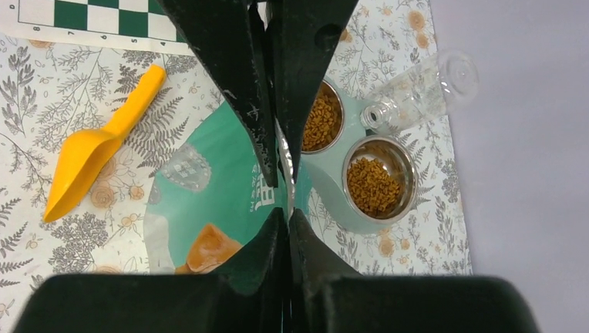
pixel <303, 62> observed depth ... 10.0 cm
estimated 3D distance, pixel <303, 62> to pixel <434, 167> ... 56.8 cm
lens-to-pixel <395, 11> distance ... 62.3 cm
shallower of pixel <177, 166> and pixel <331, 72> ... pixel <177, 166>
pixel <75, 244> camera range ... 39.7 cm
